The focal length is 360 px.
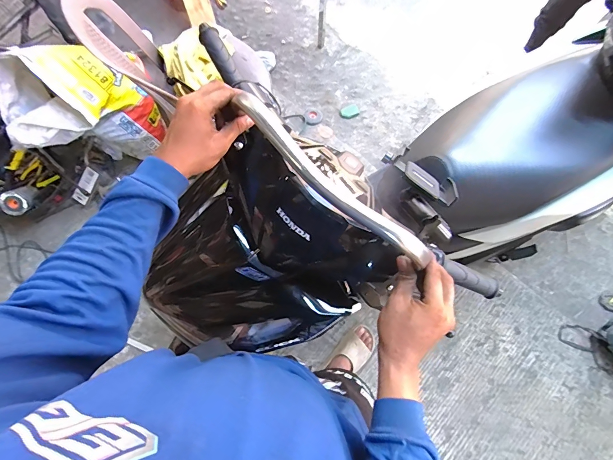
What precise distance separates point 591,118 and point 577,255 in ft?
3.15

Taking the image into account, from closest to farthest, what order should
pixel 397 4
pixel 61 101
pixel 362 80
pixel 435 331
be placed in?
pixel 435 331 < pixel 61 101 < pixel 362 80 < pixel 397 4

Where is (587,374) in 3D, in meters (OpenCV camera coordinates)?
(1.115, 0.574, 1.412)

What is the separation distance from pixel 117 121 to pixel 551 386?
2.03 metres

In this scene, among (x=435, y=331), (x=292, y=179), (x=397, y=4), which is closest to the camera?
(x=435, y=331)

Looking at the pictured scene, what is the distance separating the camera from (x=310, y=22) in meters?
1.80

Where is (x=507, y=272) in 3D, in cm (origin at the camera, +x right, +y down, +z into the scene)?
(85.1, 18.1, 150.6)

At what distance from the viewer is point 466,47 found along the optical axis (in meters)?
1.80

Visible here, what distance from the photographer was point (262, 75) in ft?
4.45

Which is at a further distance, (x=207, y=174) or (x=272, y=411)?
(x=207, y=174)

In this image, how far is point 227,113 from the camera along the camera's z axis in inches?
19.10

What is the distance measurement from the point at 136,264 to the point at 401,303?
0.33 meters

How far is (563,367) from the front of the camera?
1420 millimetres

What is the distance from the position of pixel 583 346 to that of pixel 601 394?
18.2cm

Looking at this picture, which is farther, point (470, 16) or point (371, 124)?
point (470, 16)

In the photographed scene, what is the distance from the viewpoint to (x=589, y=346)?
1440mm

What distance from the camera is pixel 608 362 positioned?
4.653 ft

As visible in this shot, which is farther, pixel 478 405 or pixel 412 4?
pixel 412 4

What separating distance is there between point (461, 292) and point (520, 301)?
9.31 inches

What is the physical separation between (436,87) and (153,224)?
5.414 ft

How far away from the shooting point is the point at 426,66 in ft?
5.77

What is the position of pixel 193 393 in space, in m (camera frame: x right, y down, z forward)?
(-0.093, 0.134, 0.292)

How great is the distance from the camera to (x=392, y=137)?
168.7 centimetres
